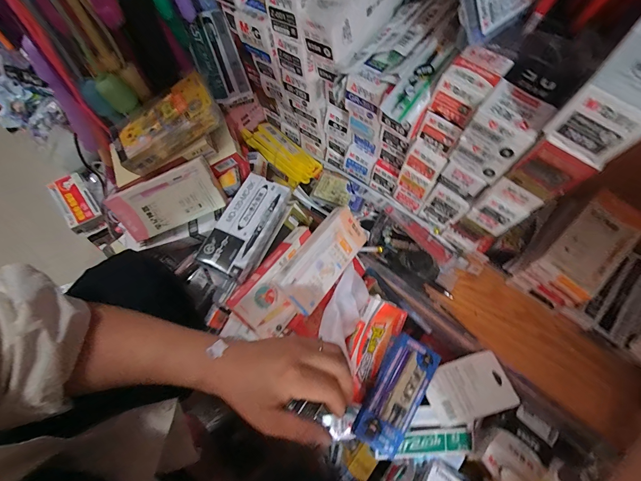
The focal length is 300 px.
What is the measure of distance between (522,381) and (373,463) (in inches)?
14.30

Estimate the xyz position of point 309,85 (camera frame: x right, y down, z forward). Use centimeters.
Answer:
(-1.4, -20.2, 39.3)

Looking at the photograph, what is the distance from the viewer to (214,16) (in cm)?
48.0

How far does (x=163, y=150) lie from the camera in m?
0.394

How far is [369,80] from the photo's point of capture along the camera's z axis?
13.09 inches

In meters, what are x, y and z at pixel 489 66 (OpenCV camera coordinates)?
(0.156, -0.161, 0.278)

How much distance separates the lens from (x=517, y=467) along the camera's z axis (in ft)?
1.337

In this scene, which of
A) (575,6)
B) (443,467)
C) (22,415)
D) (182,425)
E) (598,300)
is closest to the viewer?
(22,415)

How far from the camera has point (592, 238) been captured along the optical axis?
39.1 centimetres

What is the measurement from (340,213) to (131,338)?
0.287m

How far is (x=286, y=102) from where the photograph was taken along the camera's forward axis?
1.521 ft

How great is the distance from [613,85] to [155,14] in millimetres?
464

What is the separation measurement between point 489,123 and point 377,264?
0.262 metres

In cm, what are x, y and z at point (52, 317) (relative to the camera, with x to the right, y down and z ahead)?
(-22.4, 6.5, 25.2)

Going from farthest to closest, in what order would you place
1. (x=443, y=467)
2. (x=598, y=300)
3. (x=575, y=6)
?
(x=443, y=467) > (x=598, y=300) > (x=575, y=6)

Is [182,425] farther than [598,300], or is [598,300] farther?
[598,300]

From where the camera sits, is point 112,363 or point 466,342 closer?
point 112,363

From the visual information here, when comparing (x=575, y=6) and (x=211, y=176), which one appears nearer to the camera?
(x=575, y=6)

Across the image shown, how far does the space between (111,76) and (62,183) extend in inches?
17.63

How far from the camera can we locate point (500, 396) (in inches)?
16.71

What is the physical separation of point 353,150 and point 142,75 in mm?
318

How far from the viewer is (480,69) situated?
27.7cm

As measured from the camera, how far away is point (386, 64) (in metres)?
0.329
